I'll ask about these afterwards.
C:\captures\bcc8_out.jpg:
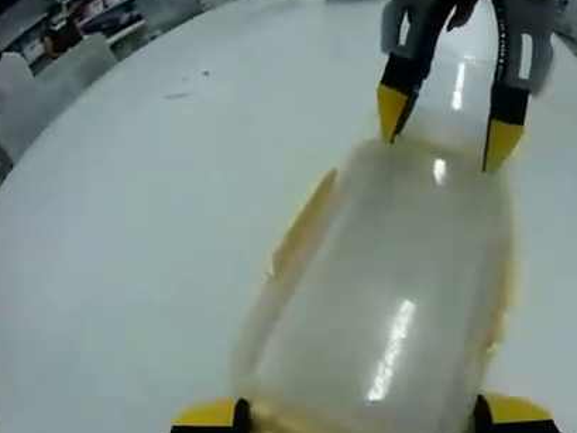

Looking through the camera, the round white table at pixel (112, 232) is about 0.218 m away.
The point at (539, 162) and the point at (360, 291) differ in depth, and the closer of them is the point at (360, 291).
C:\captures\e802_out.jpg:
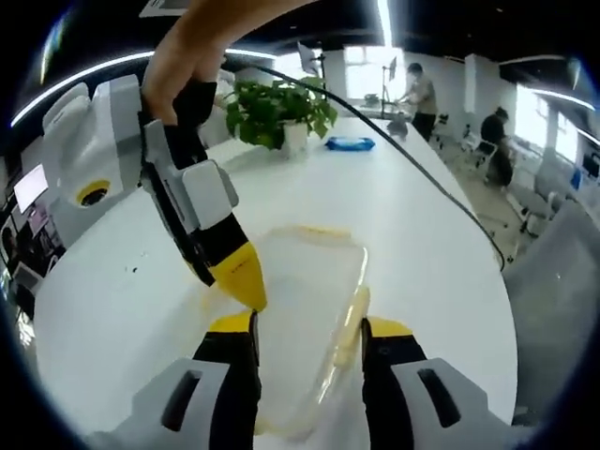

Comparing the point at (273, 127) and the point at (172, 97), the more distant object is the point at (273, 127).
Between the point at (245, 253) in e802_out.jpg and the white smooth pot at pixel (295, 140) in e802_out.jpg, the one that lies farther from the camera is the white smooth pot at pixel (295, 140) in e802_out.jpg.
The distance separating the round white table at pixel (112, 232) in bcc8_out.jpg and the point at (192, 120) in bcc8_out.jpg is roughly 0.140 m.
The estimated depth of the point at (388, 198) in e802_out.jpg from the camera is 0.377 m.
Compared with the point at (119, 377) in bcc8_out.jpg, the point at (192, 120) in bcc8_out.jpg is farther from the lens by 0.155 m.
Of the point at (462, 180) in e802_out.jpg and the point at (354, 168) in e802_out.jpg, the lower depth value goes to the point at (354, 168) in e802_out.jpg.
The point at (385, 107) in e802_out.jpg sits 2.955 m from the camera.
